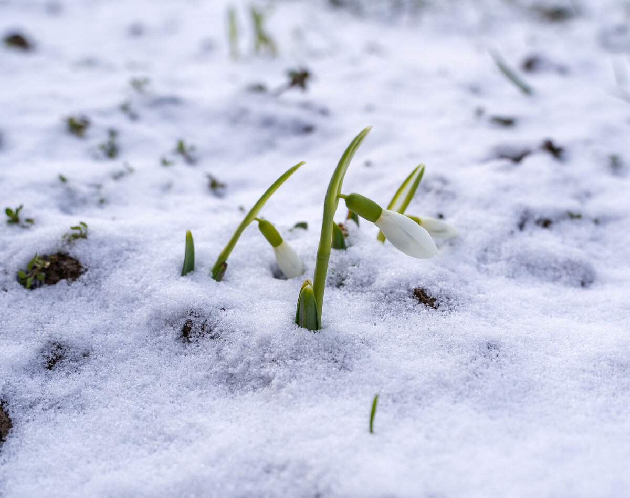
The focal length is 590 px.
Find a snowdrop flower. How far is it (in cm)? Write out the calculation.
Position in the image: (394, 226)
Opposite edges: (340, 195), (435, 254)
Size in pixels = √((435 - 340)² + (254 - 195)²) = 112 px
Actual size ≈ 2.8 cm
Depth = focal length × actual size / size in pixels = 590 × 2.8 / 112 = 14.8 cm
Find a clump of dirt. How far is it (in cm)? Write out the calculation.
Position in the image: (62, 268)
Opposite edges: (44, 270), (82, 266)
Size in pixels = √((82 - 44)² + (270 - 266)²) = 38 px
Actual size ≈ 1.2 cm
Depth = focal length × actual size / size in pixels = 590 × 1.2 / 38 = 18.6 cm
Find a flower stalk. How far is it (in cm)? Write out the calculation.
Position in the image: (325, 240)
Opposite edges: (305, 327), (365, 128)
Size in pixels = √((365 - 305)² + (327 - 128)²) = 208 px
Actual size ≈ 5.3 cm
Depth = focal length × actual size / size in pixels = 590 × 5.3 / 208 = 15.0 cm
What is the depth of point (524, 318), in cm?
17.2
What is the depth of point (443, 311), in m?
0.173
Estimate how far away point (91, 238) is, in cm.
19.4
